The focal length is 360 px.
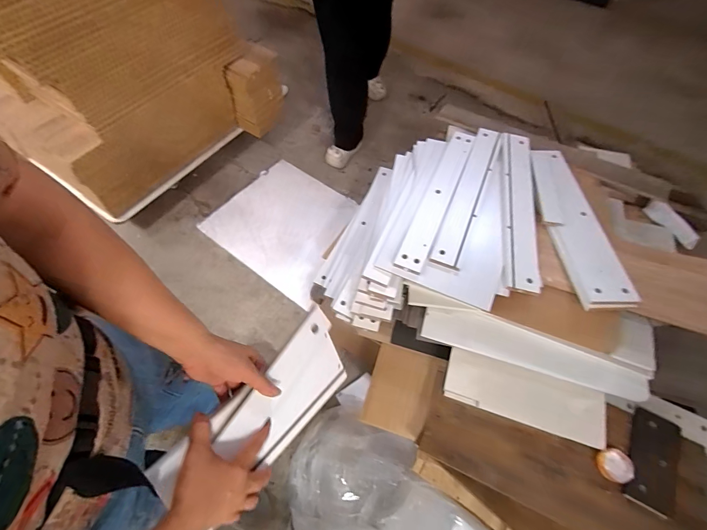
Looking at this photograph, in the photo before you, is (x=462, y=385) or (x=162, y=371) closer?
(x=162, y=371)

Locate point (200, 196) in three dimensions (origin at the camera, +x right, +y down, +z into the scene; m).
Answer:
(-0.746, -0.333, 1.732)

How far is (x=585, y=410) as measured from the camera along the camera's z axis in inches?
33.83

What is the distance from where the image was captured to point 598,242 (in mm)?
919

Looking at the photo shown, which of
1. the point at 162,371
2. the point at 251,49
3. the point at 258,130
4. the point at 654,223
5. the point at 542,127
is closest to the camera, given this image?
the point at 162,371

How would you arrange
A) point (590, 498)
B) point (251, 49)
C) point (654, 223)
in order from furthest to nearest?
point (251, 49) > point (654, 223) > point (590, 498)

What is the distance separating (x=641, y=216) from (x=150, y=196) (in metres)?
1.893

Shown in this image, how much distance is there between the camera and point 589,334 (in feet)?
2.730

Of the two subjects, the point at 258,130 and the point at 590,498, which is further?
the point at 258,130

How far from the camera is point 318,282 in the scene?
3.814 feet

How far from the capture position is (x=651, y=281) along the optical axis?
2.938ft

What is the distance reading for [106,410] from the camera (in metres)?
0.319

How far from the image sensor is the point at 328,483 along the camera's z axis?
39.40 inches

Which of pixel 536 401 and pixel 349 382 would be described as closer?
pixel 536 401

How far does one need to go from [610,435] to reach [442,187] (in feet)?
2.496

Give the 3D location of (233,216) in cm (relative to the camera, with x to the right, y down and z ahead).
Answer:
(-55.8, -22.5, 165.1)

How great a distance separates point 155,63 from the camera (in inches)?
50.42

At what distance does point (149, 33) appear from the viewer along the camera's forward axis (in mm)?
1203

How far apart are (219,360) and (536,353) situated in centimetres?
80.5

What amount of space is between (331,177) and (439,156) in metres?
0.805

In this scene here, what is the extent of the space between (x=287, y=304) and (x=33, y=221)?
114.6 centimetres

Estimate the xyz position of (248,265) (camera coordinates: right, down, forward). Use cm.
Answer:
(-44.5, 0.3, 150.6)

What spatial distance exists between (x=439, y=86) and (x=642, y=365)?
6.569 feet
